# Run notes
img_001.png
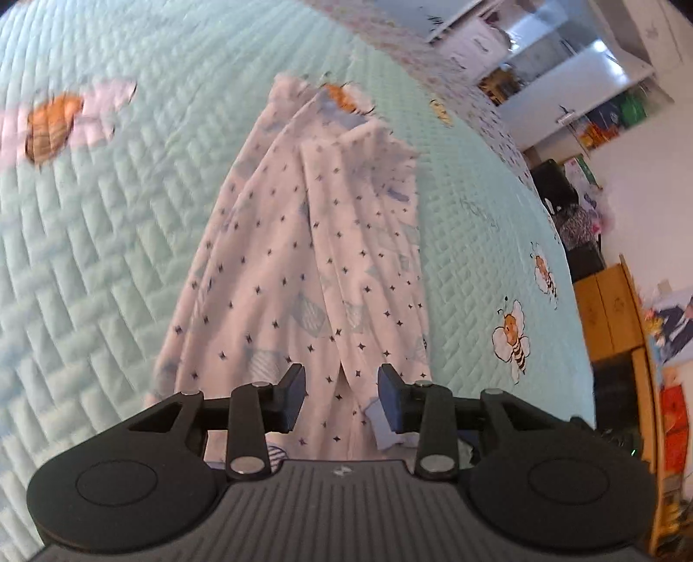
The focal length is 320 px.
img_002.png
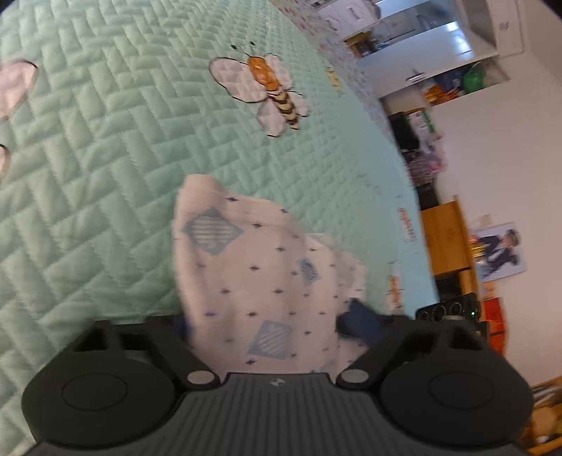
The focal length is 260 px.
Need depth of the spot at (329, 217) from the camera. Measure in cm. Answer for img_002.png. 29.9
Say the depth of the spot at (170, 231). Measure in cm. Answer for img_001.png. 18.4
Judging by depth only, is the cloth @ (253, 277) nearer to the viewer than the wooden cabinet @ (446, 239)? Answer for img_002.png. yep
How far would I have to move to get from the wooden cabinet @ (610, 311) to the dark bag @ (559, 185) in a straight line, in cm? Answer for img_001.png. 84.7
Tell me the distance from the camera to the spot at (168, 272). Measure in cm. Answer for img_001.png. 17.5
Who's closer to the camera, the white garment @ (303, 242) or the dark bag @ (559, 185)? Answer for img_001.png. white garment
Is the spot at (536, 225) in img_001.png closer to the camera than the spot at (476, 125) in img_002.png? yep
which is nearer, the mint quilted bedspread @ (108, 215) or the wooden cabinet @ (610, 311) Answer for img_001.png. mint quilted bedspread
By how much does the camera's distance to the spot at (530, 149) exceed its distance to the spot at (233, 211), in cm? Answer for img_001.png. 202.2
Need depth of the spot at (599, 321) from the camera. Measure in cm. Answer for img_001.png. 112.3
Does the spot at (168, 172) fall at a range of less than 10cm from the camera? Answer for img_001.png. nope
